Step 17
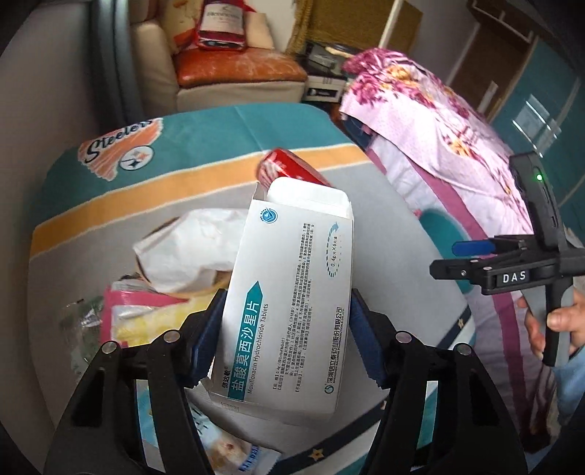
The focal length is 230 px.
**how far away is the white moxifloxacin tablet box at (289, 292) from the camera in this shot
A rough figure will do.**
~100 mm

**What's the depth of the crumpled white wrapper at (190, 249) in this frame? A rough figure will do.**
~196 mm

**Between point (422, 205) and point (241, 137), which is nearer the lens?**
point (241, 137)

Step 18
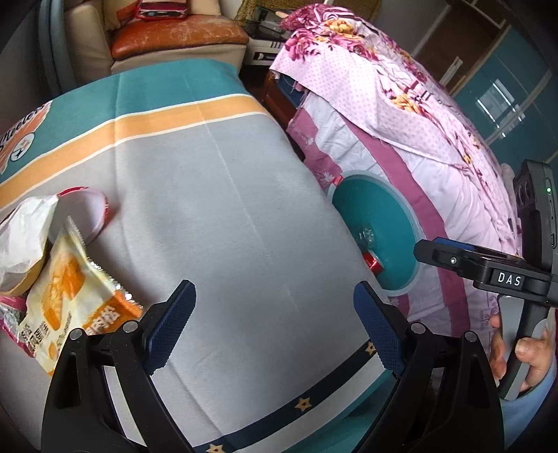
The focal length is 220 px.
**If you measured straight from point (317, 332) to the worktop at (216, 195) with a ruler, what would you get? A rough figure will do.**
~160 mm

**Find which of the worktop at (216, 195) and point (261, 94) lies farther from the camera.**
point (261, 94)

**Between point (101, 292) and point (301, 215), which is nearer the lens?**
point (101, 292)

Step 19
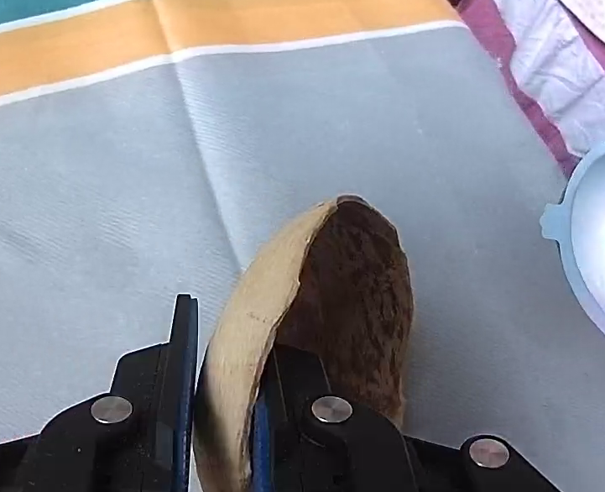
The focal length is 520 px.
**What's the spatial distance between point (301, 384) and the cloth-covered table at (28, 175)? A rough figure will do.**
~170 mm

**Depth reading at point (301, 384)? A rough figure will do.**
~91 mm

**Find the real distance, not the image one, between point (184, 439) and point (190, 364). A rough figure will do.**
~20 mm

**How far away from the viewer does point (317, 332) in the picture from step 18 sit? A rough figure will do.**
~174 mm

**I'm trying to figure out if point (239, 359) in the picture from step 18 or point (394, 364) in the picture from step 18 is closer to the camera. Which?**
point (394, 364) in the picture from step 18

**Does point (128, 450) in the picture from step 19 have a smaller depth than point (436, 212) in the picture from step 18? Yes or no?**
yes

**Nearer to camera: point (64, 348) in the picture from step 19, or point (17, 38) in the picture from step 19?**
point (64, 348) in the picture from step 19

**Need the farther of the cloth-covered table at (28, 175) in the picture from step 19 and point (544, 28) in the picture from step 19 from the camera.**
point (544, 28) in the picture from step 19

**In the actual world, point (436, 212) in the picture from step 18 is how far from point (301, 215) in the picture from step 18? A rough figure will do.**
~355 mm

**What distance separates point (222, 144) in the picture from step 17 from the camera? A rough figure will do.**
~321 mm

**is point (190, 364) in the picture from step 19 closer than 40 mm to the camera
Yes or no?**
no

